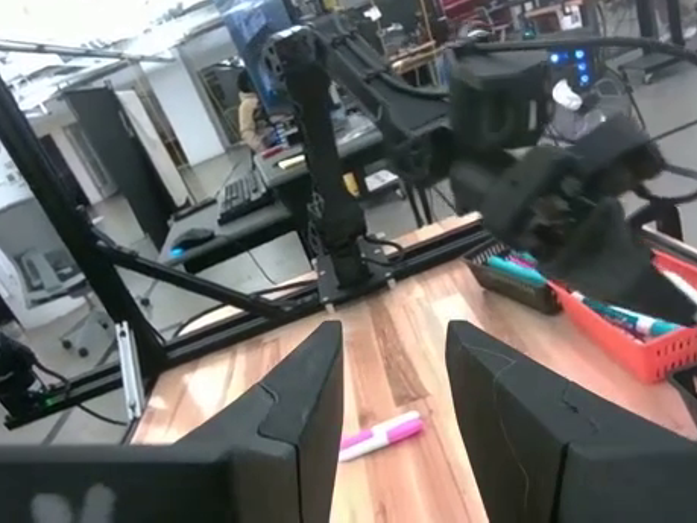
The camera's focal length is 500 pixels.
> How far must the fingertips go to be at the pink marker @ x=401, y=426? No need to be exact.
42cm.
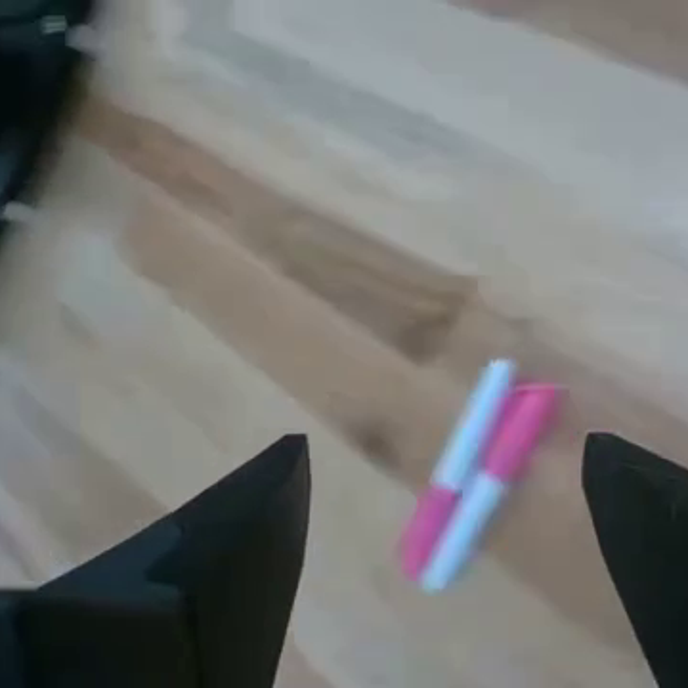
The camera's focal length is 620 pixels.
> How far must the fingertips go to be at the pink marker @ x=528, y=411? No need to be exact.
11cm.
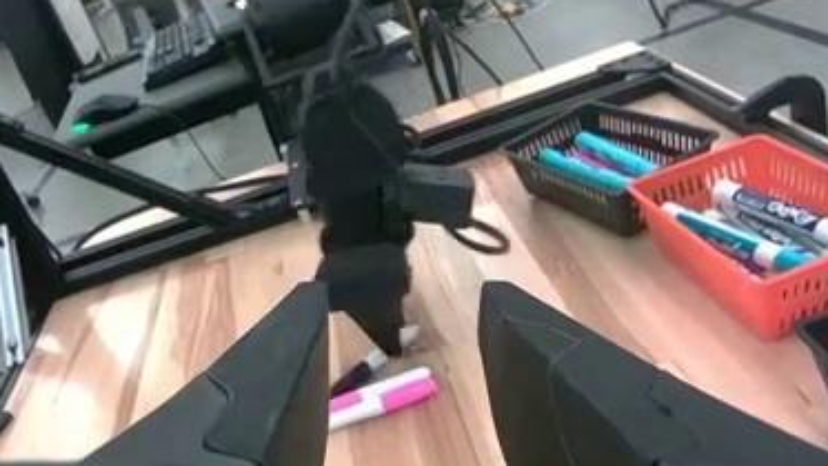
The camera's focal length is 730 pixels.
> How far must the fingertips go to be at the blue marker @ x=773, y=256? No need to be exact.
44cm.
